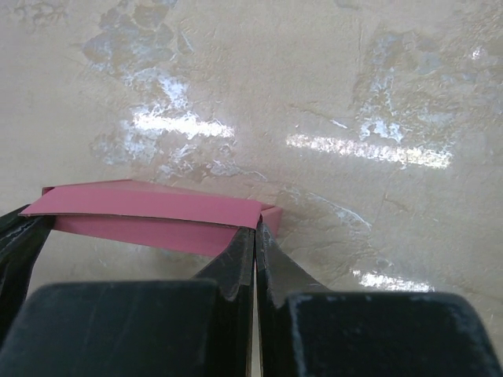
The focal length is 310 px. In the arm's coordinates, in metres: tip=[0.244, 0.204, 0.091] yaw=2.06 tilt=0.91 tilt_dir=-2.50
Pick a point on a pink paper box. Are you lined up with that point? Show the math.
Pink paper box: pixel (130, 211)
Spot straight below the gripper: (278, 219)
Gap right in the image ≈ -0.062 m
Gap up in the image ≈ 0.008 m
Image right, in the arm's axes = (cos(yaw), sin(yaw)) = (cos(2.06), sin(2.06)) = (-0.470, 0.883)
Image up, in the arm's axes = (-sin(yaw), cos(yaw)) = (-0.883, -0.470)
Move = gap right × image right + gap up × image up = -0.062 × (-0.470, 0.883) + 0.008 × (-0.883, -0.470) = (0.022, -0.059) m
Target = tip + move = (0.244, 0.204) + (0.022, -0.059) = (0.266, 0.145) m
Length of the move = √(0.022² + (-0.059)²) = 0.063 m
Lined up (within 0.02 m)? 0.063 ≥ 0.02, so no
